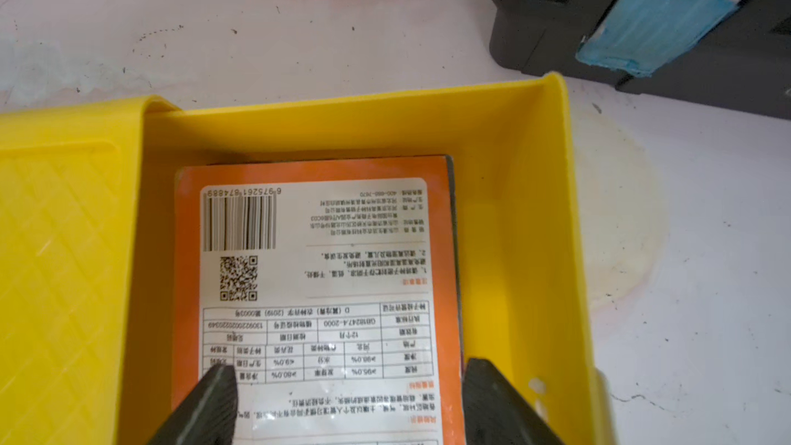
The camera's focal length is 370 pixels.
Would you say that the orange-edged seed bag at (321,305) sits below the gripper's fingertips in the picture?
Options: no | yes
no
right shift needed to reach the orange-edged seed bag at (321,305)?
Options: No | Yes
No
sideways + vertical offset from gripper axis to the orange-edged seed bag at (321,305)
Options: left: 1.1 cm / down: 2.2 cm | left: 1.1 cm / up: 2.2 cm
left: 1.1 cm / down: 2.2 cm
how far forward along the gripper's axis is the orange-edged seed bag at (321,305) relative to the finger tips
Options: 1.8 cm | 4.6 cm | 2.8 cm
4.6 cm
